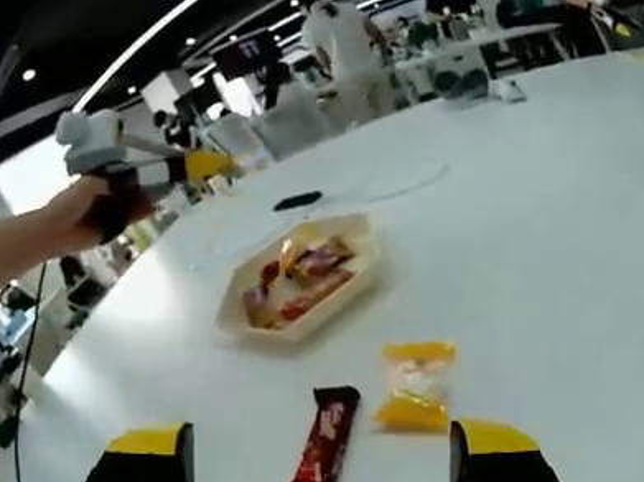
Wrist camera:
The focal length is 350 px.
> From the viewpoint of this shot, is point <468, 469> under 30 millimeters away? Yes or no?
No
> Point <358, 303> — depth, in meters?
0.337 meters
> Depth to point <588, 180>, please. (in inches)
12.2 inches
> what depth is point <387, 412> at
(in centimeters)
20.1 centimeters
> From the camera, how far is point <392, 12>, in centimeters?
474.4 centimeters
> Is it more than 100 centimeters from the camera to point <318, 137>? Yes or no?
Yes
